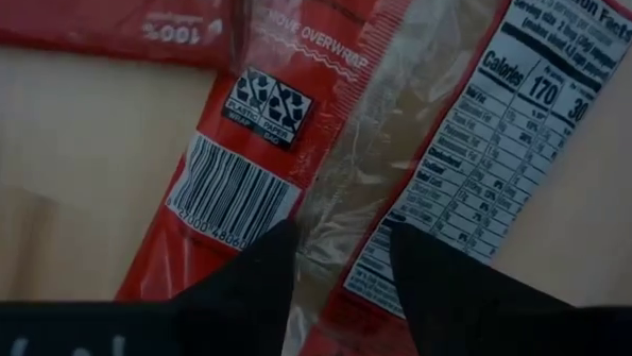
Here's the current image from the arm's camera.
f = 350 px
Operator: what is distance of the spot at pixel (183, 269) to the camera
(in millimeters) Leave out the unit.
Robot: 112
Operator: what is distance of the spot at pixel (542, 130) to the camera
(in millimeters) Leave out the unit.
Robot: 102
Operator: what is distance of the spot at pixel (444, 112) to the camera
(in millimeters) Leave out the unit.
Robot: 101
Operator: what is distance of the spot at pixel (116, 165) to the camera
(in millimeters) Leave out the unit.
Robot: 118
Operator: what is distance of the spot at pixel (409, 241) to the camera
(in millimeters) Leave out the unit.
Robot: 89
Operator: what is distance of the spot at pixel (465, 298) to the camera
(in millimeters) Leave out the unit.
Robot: 64
